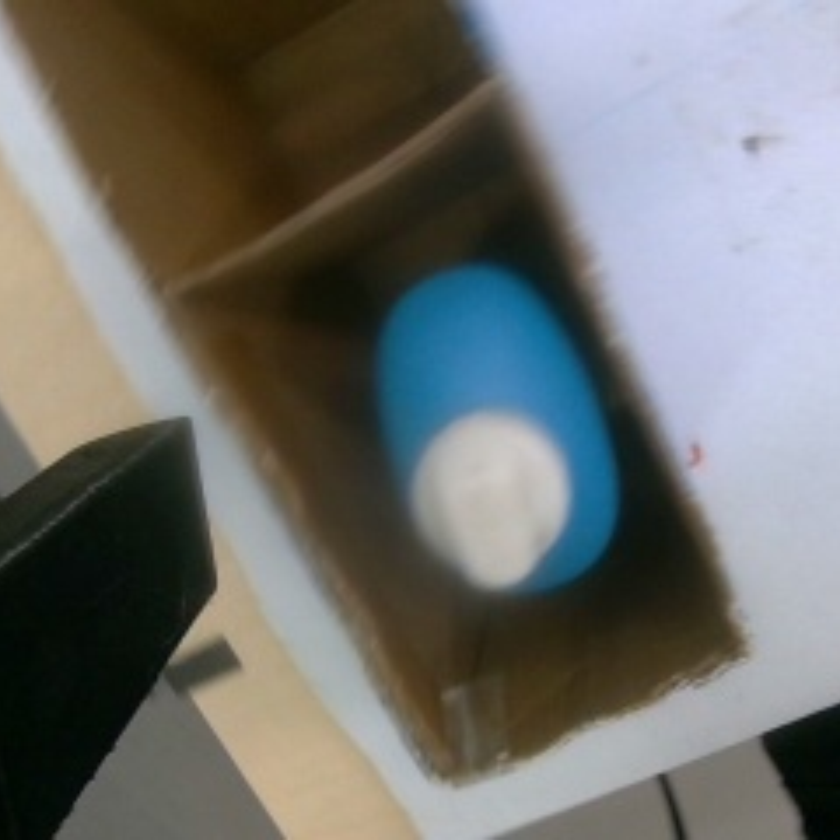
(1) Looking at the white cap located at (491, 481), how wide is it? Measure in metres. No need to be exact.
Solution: 0.03 metres.
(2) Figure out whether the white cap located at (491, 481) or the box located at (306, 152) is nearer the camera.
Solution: The white cap.
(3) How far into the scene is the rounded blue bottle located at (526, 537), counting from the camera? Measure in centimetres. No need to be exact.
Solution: 16 centimetres.
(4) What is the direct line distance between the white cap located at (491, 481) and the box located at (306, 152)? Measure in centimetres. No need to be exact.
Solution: 23 centimetres.
